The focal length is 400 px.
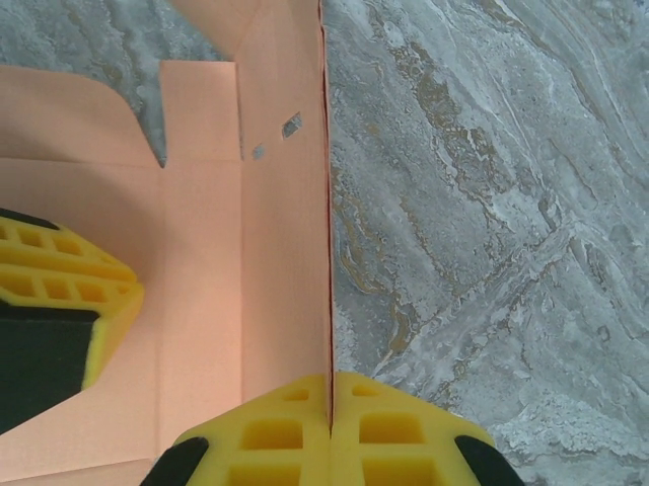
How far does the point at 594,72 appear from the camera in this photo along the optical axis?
314 millimetres

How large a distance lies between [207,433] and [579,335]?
0.31 m

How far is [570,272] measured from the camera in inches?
11.44

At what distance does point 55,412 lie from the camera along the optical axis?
0.17 meters

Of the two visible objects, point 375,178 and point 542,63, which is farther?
point 542,63

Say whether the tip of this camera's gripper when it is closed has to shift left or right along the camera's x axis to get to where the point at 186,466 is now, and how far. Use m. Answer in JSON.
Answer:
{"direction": "left", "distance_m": 0.021}

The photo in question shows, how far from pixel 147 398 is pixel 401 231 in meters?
0.16

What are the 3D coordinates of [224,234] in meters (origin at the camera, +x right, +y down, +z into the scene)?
(-0.051, -0.005, 0.198)

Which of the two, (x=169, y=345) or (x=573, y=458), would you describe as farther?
(x=573, y=458)

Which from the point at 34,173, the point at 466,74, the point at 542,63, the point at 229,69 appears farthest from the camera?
the point at 542,63

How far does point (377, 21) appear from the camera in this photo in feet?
0.80

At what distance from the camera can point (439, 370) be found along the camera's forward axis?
0.808 feet

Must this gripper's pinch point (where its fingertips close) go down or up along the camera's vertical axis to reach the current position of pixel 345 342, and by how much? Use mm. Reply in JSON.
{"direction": "down", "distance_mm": 21}

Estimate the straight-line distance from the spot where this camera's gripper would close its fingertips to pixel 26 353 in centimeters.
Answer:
9.4

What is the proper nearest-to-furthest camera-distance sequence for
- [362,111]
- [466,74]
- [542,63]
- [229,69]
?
[229,69] < [362,111] < [466,74] < [542,63]

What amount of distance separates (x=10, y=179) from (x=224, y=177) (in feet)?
0.30

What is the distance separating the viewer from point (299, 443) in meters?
0.07

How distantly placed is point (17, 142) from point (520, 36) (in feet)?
1.05

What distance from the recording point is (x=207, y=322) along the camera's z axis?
193mm

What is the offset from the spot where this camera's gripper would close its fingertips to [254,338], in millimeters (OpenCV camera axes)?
(-34, 9, 89)

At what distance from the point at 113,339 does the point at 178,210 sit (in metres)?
0.07

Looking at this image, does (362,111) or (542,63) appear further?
(542,63)

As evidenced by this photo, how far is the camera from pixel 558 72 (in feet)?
0.98

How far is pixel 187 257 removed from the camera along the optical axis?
0.633 ft

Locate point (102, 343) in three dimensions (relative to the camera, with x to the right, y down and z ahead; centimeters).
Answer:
(-7.8, 3.5, 13.8)

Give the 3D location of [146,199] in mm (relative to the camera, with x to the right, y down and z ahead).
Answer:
(-86, -21, 189)

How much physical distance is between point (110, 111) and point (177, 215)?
0.190ft
